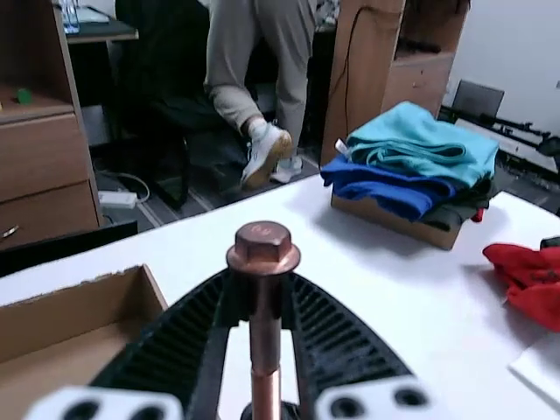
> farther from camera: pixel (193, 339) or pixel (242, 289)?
pixel (242, 289)
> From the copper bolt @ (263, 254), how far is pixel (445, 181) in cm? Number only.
31.8
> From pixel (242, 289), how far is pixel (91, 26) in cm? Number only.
121.3
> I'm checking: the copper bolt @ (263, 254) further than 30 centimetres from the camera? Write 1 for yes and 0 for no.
0
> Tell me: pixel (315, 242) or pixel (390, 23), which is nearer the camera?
pixel (315, 242)
